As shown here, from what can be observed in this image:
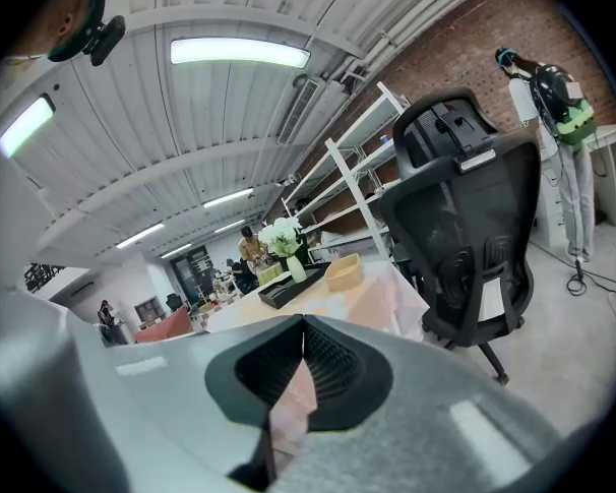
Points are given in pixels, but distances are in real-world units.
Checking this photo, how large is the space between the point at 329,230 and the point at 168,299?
5334 mm

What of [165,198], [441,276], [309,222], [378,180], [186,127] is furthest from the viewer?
[309,222]

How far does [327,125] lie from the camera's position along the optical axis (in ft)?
7.152

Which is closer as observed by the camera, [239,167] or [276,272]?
[276,272]

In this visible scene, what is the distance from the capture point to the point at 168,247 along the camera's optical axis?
4381 mm

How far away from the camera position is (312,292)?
534 millimetres

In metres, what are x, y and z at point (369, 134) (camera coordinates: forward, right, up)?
(1.808, 0.888, 1.590)

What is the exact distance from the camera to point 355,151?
2.128m

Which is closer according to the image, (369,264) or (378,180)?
(369,264)

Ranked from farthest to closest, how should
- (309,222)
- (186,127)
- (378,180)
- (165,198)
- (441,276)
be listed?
1. (309,222)
2. (165,198)
3. (378,180)
4. (186,127)
5. (441,276)

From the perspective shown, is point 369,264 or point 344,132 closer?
point 369,264

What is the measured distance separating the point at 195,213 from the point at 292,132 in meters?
3.291

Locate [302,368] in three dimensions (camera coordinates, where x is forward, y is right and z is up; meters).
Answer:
(0.247, -0.010, -0.230)

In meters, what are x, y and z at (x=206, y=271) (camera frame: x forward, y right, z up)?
(5.194, -3.837, -0.997)

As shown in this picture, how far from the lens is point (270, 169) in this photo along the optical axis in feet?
11.972

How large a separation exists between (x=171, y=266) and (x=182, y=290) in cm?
101.3

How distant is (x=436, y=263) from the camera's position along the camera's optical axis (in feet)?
1.393

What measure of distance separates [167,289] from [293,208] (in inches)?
213.40

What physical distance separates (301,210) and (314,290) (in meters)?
2.673

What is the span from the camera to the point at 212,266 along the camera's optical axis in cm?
523.7

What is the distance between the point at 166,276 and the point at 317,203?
19.636ft

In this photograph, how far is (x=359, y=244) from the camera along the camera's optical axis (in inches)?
117.78

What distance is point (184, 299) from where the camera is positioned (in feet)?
16.125
